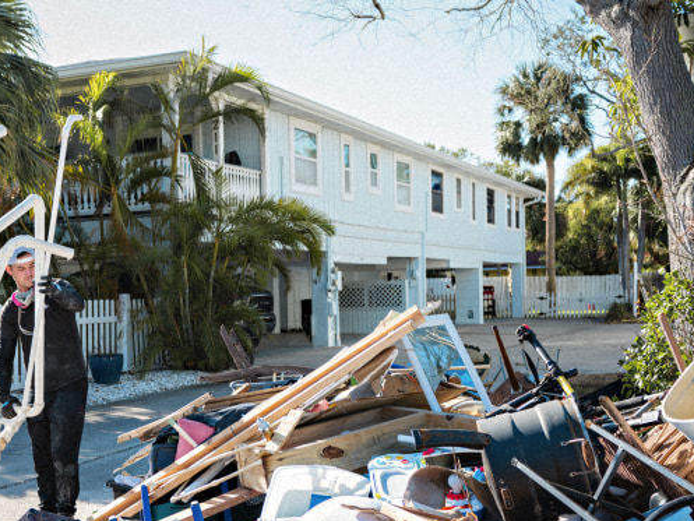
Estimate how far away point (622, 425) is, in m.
4.156
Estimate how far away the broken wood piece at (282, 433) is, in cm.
477.0
